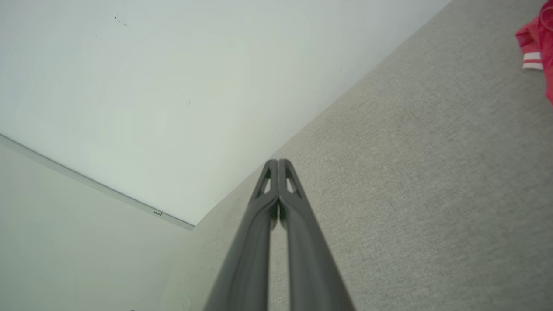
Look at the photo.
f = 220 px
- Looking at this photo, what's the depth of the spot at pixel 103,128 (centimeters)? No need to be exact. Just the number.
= 78
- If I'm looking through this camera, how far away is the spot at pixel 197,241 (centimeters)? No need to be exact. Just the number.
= 62
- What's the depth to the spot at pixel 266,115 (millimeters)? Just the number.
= 680
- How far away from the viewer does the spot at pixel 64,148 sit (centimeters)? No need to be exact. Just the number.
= 87
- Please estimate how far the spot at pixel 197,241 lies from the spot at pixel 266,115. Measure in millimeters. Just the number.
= 435
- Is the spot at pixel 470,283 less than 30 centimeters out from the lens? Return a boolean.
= True
